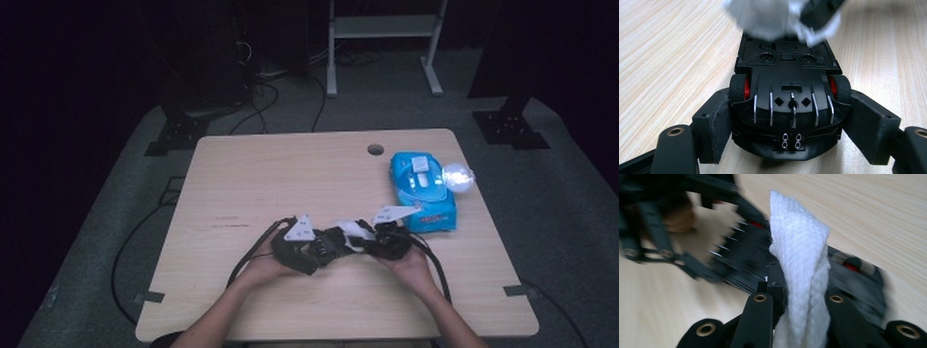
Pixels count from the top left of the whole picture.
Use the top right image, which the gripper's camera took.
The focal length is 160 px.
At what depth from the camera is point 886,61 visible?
147 mm

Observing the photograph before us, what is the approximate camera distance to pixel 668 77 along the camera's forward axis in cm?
15.2

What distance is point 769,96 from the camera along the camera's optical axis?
7.5 centimetres

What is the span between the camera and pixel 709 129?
62 mm

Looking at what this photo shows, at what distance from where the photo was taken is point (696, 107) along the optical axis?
131 mm

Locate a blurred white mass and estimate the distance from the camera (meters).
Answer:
[771,18], 0.107 meters

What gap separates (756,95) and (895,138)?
2.38 inches

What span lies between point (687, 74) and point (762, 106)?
0.11m

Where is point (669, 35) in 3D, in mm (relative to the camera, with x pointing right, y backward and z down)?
(-124, -188, -61)

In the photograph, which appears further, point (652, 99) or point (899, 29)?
point (899, 29)

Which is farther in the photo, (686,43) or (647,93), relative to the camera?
(686,43)

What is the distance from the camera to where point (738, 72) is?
89 mm

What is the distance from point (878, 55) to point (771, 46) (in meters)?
0.12

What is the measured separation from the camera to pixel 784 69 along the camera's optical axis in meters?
0.09

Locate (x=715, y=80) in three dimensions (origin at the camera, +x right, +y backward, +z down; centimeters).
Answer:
(-5.3, -14.6, -0.6)

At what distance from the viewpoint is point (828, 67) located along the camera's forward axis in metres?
0.09

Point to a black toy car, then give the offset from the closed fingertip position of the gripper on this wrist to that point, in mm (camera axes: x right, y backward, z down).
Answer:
[788, 98], offset (-3, 38, -1)

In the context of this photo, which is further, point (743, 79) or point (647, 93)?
point (647, 93)

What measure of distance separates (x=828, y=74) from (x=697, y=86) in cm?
11.4
